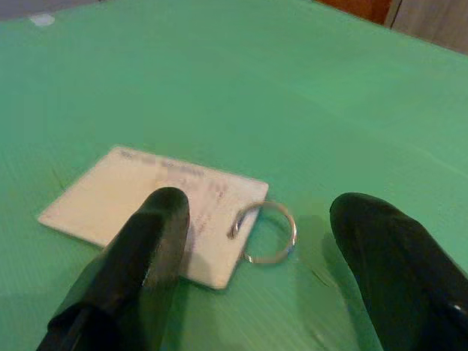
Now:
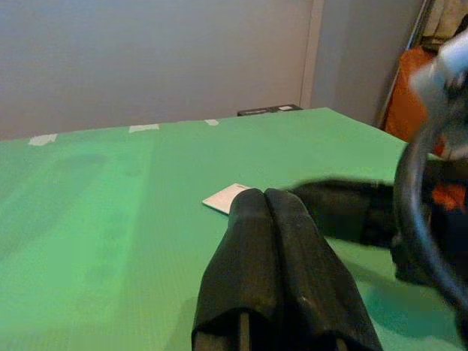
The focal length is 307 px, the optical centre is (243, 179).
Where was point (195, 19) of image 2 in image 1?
out of view
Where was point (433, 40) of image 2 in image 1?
out of view
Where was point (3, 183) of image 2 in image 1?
out of view
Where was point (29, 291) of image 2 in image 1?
out of view
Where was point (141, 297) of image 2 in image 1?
out of view
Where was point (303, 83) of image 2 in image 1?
out of view
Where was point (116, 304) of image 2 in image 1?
out of view
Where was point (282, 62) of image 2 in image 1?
out of view
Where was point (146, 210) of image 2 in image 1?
out of view
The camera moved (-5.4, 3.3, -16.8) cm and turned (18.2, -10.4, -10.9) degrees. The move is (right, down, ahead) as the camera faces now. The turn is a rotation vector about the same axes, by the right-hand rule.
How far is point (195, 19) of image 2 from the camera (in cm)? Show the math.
Same point in image 1: out of view, so can't triangulate
Depth by eye ≈ 64.6 cm
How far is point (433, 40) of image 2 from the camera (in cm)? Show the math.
Same point in image 1: out of view, so can't triangulate
Depth by eye ≈ 86.1 cm
